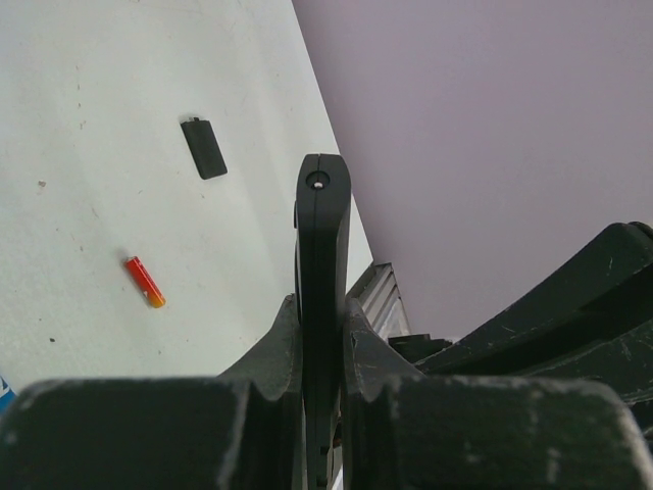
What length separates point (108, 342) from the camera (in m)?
0.27

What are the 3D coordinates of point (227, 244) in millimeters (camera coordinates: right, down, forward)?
(-104, -4, 401)

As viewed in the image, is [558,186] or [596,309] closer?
[596,309]

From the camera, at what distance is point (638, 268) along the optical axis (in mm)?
138

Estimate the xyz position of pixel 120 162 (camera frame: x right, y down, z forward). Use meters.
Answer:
(-0.162, -0.066, 0.307)

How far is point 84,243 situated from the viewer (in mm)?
269

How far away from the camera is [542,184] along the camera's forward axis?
67.7 cm

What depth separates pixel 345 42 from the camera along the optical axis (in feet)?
2.35

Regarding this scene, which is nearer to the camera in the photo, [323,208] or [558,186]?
[323,208]

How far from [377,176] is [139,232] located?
0.54 metres

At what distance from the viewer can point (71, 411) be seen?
0.04 metres

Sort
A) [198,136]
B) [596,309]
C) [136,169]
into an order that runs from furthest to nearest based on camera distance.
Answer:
[198,136]
[136,169]
[596,309]

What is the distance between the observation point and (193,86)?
400mm

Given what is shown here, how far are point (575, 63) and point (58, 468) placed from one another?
2.481 ft

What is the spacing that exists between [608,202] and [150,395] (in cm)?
77.9

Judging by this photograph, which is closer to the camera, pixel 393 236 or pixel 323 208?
pixel 323 208

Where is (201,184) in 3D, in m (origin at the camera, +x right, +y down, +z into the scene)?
(-0.124, -0.062, 0.384)

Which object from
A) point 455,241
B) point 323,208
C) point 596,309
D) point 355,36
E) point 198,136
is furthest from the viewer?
point 455,241

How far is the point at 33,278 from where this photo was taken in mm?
237

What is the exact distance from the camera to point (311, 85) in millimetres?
664

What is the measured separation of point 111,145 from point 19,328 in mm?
146

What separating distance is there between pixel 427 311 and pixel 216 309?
567 mm

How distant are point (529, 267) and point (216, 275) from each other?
59.1 cm
